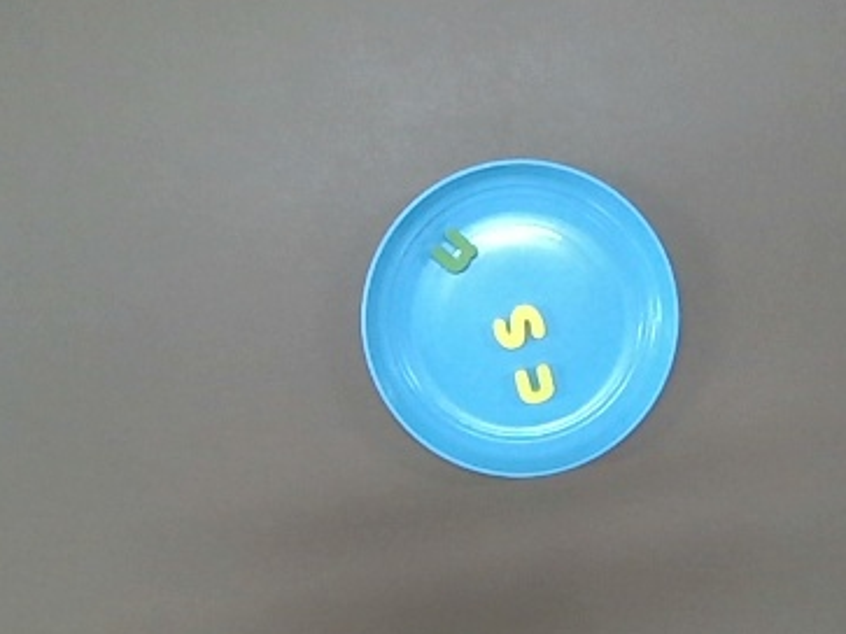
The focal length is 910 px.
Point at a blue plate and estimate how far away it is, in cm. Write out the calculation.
Position in the image: (520, 301)
Opposite edges: (362, 319), (677, 319)
Span in pixels = 677 - 362 = 315 px
Actual span ≈ 19.6 cm
Distance = focal length × actual span / span in pixels = 910 × 19.6 / 315 = 56.6 cm
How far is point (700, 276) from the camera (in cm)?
58.2
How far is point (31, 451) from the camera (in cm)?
59.7
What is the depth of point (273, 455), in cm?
59.8
